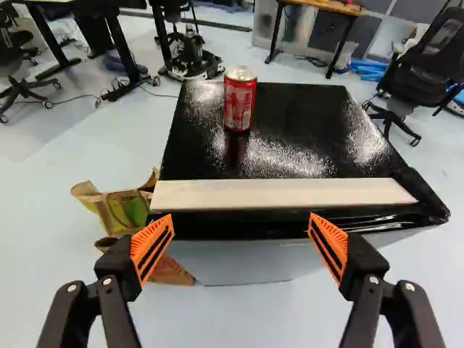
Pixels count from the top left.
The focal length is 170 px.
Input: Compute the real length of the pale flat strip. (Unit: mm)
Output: approx. 427 millimeters
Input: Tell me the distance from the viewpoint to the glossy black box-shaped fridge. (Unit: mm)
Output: approx. 384 millimeters
